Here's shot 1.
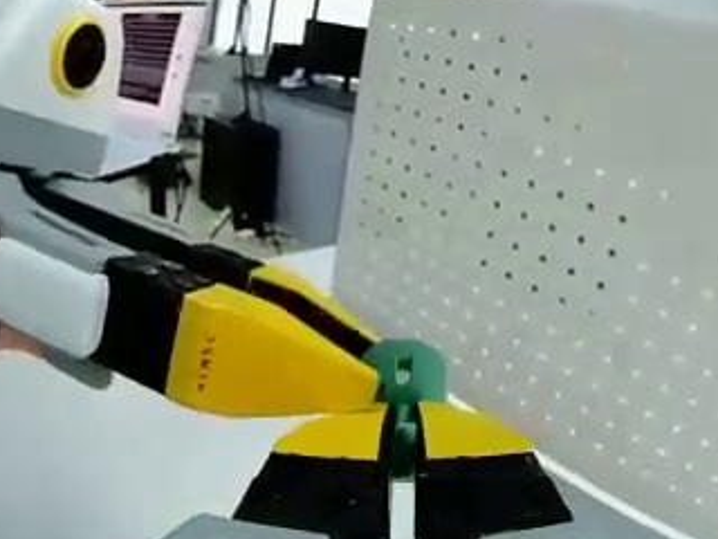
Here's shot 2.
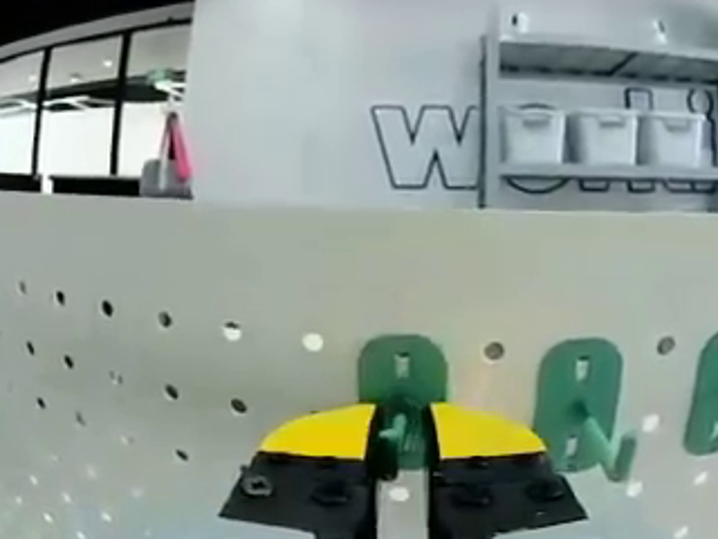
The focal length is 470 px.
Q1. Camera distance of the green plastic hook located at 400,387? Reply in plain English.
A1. In camera coordinates, the green plastic hook located at 400,387 has a depth of 13.2 cm.

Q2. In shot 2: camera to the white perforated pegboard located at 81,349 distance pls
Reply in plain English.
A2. The distance between the camera and the white perforated pegboard located at 81,349 comes out to 15.8 cm.

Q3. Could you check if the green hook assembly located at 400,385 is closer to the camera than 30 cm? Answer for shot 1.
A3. yes

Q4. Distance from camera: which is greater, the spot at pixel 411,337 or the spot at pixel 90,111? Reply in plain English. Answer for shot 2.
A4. Measured from the camera, the farther of the spot at pixel 411,337 and the spot at pixel 90,111 is the spot at pixel 90,111.

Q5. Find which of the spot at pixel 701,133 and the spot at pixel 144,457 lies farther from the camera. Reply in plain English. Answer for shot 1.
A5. Comparing the spot at pixel 144,457 and the spot at pixel 701,133, the more distant object is the spot at pixel 144,457.

